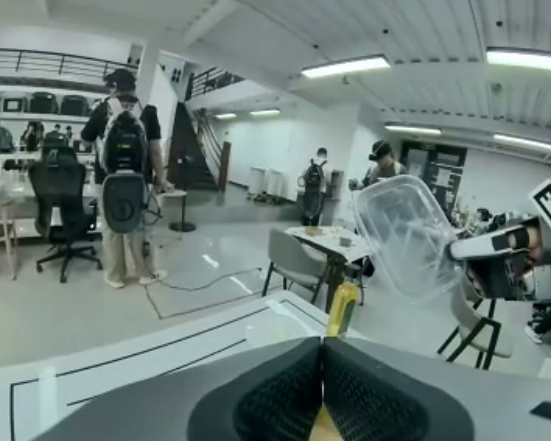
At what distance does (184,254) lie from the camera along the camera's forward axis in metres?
2.92

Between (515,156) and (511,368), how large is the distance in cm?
486.9

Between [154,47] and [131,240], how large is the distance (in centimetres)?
283.2

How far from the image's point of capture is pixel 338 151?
4.72 m

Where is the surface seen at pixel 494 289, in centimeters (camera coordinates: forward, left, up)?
(23.5, -29.9, -9.8)

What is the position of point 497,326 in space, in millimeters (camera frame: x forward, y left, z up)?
(906, -1232, -618)

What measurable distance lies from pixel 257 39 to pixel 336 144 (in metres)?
2.56

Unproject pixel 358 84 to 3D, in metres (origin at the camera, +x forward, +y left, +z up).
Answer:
(3.724, -1.419, 2.468)

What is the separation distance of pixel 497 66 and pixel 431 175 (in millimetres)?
3117

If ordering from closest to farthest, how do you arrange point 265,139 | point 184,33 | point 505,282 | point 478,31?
point 505,282 < point 478,31 < point 184,33 < point 265,139

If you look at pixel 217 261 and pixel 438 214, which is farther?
pixel 217 261

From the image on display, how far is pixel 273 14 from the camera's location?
7.607 ft

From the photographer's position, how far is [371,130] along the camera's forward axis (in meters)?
4.70

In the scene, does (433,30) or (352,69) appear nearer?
(433,30)

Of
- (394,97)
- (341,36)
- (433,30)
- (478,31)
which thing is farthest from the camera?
(394,97)

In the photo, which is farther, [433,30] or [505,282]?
[433,30]

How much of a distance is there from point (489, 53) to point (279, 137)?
4.61m

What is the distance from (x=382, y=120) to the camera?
477.8 cm

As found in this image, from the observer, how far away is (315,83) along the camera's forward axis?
13.030 ft

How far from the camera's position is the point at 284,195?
556.5 cm

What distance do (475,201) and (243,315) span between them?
576.1cm

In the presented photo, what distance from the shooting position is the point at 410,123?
4324mm

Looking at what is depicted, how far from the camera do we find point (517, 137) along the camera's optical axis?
2.66 m
